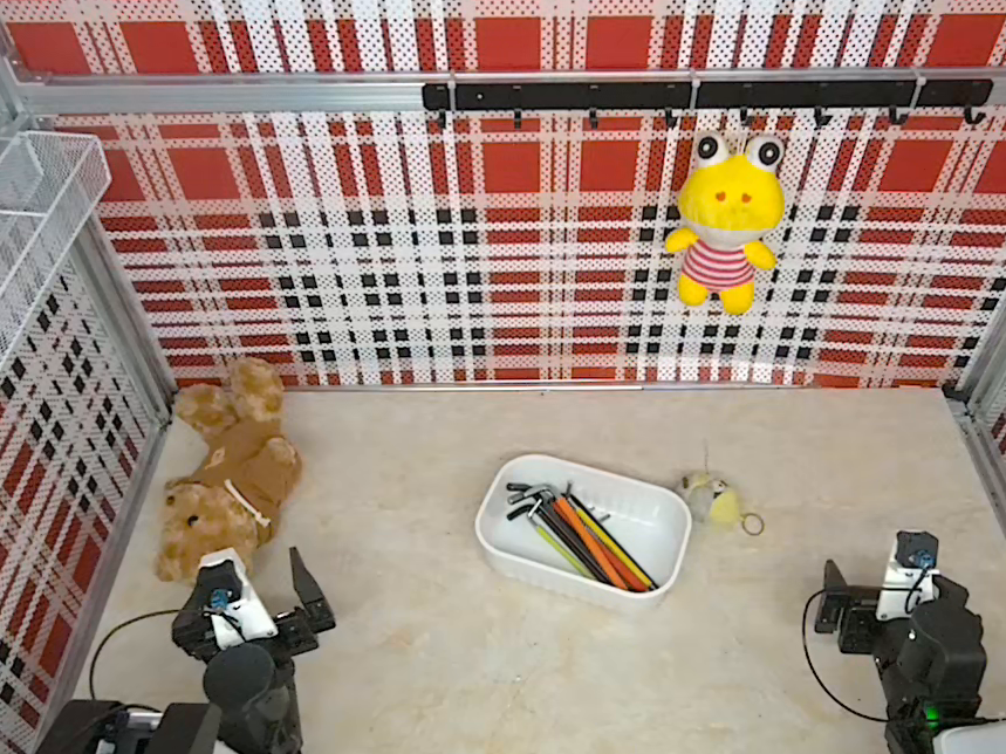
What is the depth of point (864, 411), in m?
1.236
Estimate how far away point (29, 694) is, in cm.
95.8
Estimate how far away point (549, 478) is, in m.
1.106
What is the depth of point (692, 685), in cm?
95.7
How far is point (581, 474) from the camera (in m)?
1.070
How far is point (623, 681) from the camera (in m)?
0.964
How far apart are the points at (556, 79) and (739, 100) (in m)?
0.196
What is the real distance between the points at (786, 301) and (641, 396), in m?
0.242
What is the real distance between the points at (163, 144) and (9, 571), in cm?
50.6
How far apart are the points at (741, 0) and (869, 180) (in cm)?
28.6
